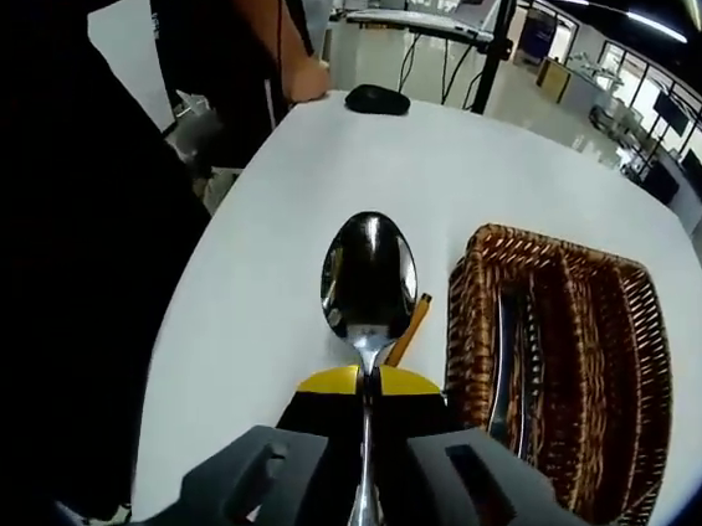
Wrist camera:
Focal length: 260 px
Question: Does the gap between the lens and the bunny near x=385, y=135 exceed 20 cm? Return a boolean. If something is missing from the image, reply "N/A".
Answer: N/A

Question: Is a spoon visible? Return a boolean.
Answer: true

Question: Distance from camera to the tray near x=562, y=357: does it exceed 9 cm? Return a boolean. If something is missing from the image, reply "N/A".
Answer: true

